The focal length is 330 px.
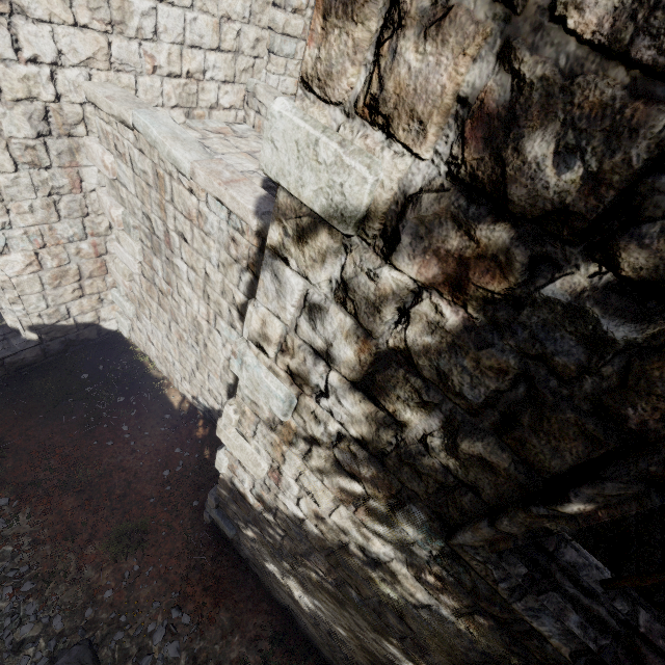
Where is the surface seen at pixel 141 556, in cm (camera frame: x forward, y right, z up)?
(581, -333, -391)

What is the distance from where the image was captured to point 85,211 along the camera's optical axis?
6.22 m

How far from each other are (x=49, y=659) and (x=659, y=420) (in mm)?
7717

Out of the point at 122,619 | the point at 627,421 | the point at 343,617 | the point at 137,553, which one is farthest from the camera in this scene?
the point at 137,553

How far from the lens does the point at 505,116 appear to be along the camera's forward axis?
1.02m

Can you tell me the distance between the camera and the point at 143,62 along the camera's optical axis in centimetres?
540

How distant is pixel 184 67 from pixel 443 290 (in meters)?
7.04

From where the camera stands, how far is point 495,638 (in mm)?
2252

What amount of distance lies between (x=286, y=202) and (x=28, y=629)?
734 centimetres

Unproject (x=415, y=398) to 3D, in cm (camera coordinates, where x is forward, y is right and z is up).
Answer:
(176, 44, -35)

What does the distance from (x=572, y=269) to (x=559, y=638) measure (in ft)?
6.73

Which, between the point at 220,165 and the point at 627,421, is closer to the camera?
the point at 627,421

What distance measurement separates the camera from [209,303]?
17.5 ft

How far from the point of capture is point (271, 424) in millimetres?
2934

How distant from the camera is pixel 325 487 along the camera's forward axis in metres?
2.83

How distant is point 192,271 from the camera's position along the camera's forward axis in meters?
5.20

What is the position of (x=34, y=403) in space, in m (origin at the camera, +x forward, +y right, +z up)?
(7.02, -6.28, -1.50)

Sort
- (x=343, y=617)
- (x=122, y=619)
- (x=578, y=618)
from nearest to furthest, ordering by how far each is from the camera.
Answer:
1. (x=578, y=618)
2. (x=343, y=617)
3. (x=122, y=619)

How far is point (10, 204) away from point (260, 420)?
229 inches

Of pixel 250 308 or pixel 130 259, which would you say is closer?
pixel 250 308

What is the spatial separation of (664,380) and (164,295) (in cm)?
672

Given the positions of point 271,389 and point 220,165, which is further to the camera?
point 220,165

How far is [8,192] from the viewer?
523 cm
